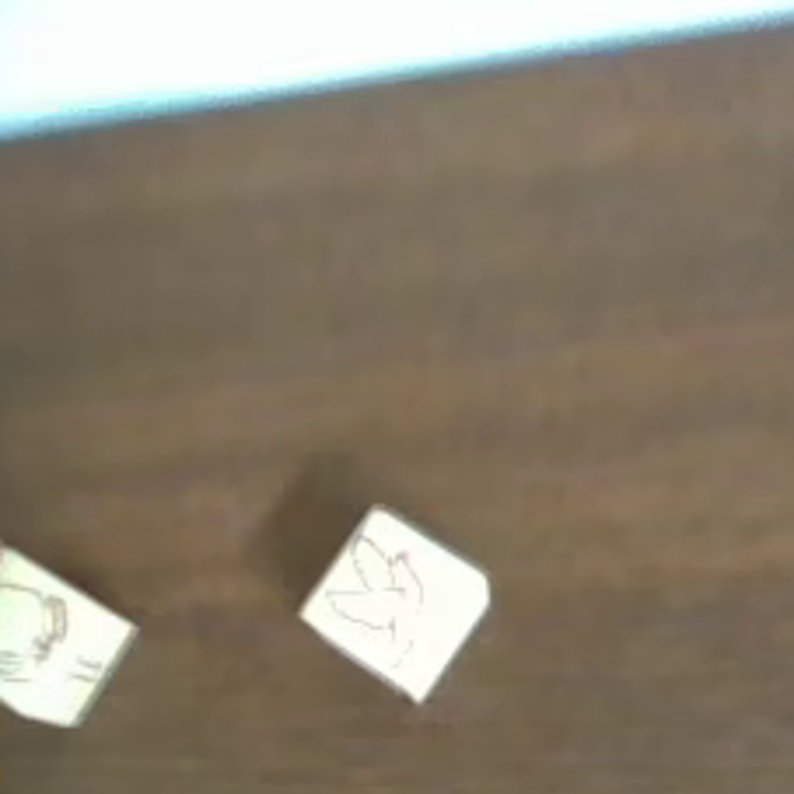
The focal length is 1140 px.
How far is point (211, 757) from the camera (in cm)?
28.1
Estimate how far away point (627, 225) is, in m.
0.30
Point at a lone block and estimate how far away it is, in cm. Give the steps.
Position in the image: (397, 603)
Opposite edges: (335, 560), (463, 645)
Size in pixels = √((463 − 335)² + (645 − 560)²) = 154 px
True size ≈ 3.4 cm
Depth = focal length × true size ÷ size in pixels = 1140 × 3.4 ÷ 154 = 25.2 cm
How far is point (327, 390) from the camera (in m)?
0.30
